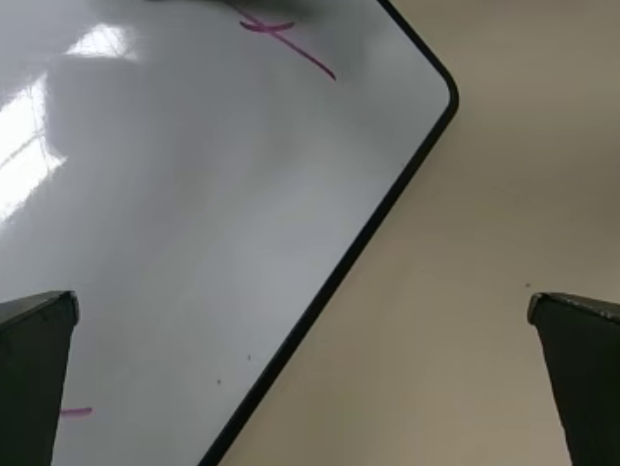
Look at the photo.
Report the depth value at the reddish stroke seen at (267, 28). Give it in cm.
approximately 24.1 cm
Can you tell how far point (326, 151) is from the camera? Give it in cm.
approximately 24.3 cm
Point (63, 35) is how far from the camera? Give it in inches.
approximately 7.7 in
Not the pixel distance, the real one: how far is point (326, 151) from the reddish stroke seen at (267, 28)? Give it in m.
approximately 0.047 m
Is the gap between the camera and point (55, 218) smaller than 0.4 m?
yes
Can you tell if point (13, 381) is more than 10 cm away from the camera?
no
